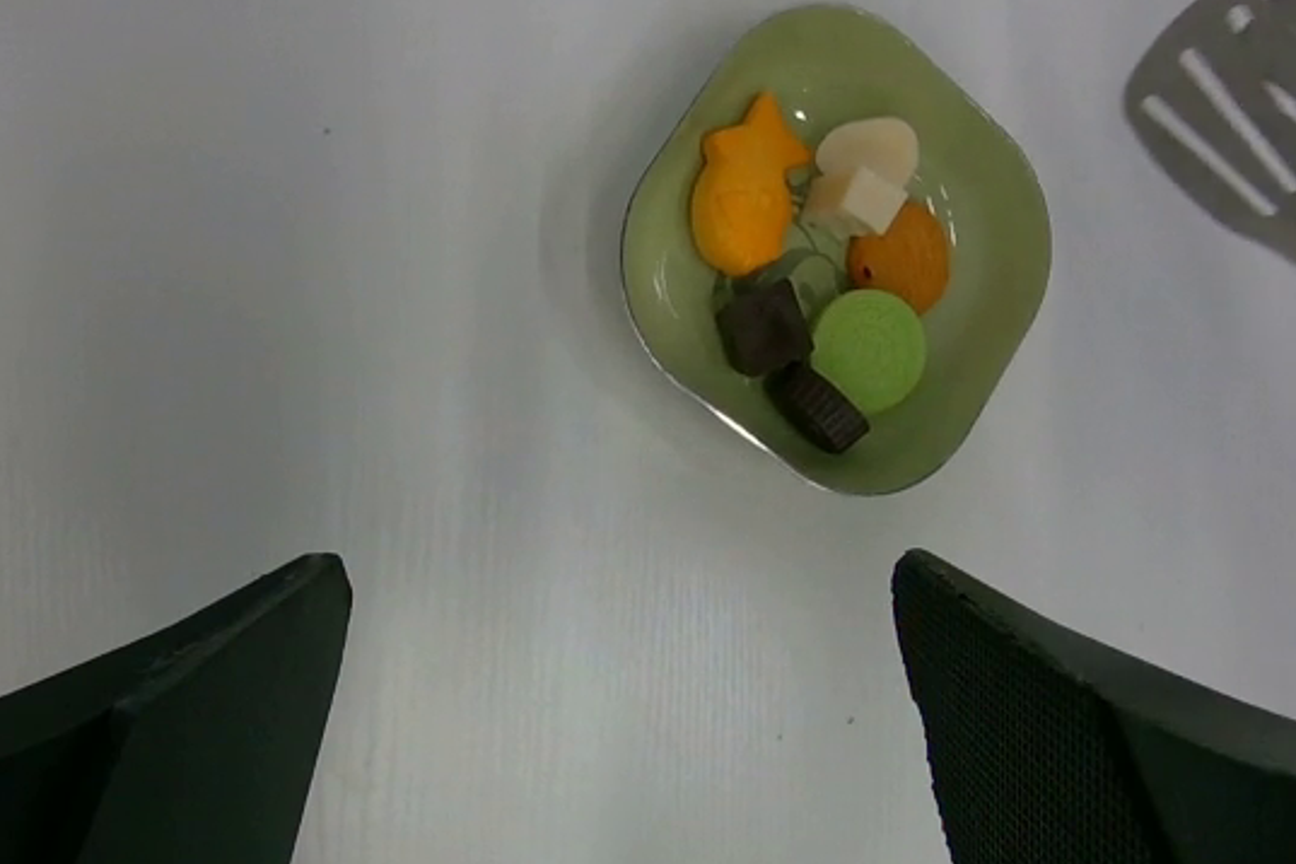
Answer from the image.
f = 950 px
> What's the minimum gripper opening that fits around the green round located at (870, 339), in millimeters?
About 42mm across.
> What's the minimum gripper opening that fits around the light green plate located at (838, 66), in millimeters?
About 142mm across.
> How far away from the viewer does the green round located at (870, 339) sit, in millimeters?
Maybe 330mm.
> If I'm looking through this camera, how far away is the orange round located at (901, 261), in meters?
Looks like 0.337m.
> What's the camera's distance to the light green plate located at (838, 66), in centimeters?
It's roughly 31.9cm from the lens.
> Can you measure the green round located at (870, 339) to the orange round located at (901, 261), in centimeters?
Somewhere around 3.3cm.
